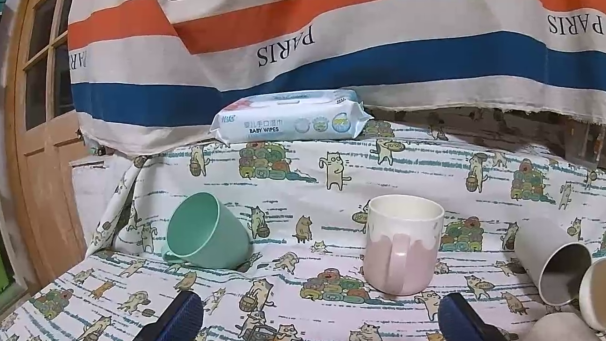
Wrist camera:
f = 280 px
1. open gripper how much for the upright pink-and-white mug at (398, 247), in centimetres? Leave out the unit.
7.8
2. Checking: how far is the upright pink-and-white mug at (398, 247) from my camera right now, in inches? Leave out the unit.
10.2
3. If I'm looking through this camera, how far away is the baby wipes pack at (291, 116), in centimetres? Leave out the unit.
34.1
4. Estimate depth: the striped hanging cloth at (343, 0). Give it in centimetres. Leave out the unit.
33.2
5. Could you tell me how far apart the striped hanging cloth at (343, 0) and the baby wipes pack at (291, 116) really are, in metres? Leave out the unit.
0.210
